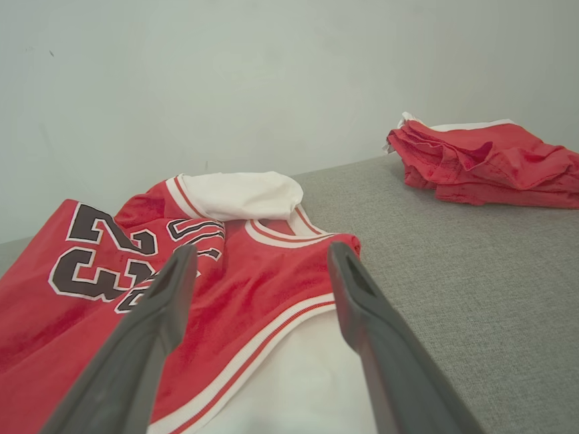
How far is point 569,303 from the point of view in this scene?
19.8 cm

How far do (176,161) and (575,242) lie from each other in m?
0.587

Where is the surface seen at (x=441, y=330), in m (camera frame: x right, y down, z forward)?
(0.091, 0.068, 0.194)

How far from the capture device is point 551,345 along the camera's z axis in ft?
0.577

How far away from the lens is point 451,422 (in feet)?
0.177

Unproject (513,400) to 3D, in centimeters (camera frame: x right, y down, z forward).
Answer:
(10.9, 8.9, 15.4)

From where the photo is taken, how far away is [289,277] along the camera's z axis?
8.81 inches

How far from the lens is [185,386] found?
178mm

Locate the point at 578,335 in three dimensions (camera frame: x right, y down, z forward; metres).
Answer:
(0.160, 0.066, 0.179)

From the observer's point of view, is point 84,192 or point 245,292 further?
point 84,192

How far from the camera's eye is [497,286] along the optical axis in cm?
21.8

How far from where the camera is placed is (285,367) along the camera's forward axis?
7.02 inches

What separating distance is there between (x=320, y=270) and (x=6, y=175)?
70.4 cm

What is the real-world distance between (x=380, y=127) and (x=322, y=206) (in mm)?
342

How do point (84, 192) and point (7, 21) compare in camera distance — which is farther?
point (84, 192)

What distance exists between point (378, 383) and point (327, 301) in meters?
0.141

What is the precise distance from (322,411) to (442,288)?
0.393ft

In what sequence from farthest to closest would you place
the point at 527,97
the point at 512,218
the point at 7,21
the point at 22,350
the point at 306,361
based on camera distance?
the point at 527,97 → the point at 7,21 → the point at 512,218 → the point at 22,350 → the point at 306,361

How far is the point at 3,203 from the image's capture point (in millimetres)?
636

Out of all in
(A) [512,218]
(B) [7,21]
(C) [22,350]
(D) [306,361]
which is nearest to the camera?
(D) [306,361]

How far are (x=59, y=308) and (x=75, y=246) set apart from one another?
5.7cm

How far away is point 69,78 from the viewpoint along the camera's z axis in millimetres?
558

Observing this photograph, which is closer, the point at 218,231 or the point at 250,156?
the point at 218,231
